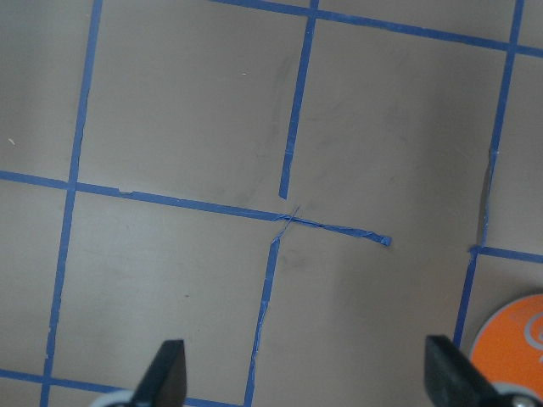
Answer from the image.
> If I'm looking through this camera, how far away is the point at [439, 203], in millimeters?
around 463 millimeters
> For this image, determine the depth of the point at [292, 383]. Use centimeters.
around 47.5 centimeters
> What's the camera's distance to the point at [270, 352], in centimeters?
around 47.2 centimeters
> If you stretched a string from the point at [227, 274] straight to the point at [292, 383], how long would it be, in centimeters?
around 15.4 centimeters
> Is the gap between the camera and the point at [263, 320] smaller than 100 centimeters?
yep
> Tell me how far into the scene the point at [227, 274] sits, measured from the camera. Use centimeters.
around 46.6 centimeters
